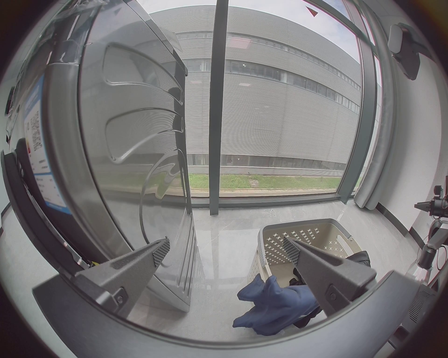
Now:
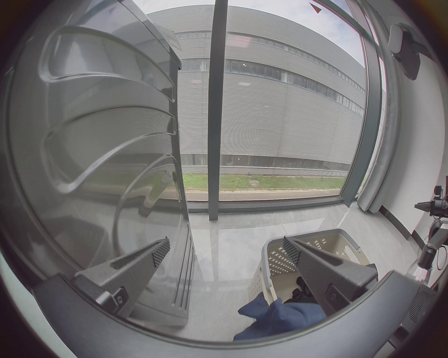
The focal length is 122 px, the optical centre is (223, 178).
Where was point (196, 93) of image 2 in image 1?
[196, 94]
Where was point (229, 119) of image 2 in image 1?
[229, 120]
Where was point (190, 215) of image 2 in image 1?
[193, 209]
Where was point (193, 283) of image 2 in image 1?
[195, 272]
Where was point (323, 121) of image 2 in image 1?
[319, 121]
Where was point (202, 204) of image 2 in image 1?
[203, 200]
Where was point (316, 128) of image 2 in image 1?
[311, 127]
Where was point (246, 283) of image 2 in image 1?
[245, 272]
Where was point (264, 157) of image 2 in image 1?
[261, 155]
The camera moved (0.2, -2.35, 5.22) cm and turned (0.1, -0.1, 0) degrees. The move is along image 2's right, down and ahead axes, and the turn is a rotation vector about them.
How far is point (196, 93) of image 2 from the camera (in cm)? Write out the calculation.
Match in image 1: (196, 94)
Lens distortion: too large to triangulate
Depth ≈ 58.5 cm
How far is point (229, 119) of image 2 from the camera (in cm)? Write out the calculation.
Match in image 1: (229, 120)
Lens distortion: small
With the camera's turn undone = (229, 120) rotated by (-0.1, 0.1, 0) degrees = (229, 120)
Shift in y = 120 - 119 = 1 px, too small to triangulate
Depth ≈ 70.1 cm
